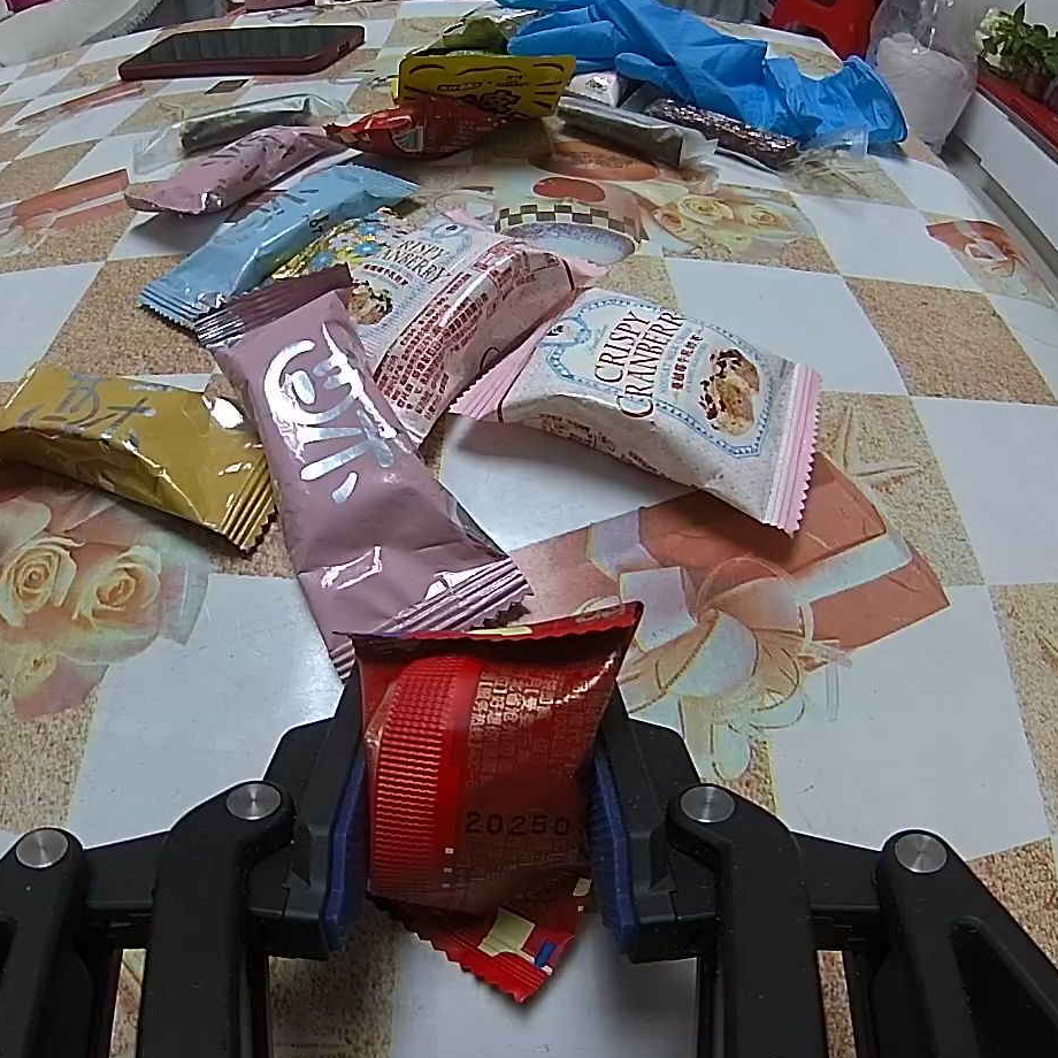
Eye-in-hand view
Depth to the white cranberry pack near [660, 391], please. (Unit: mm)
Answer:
~148 mm
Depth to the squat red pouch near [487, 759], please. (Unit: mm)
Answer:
~85 mm
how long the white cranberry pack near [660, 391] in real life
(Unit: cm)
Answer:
~7.1 cm
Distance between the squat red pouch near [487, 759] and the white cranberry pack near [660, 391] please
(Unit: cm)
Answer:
~9.1 cm
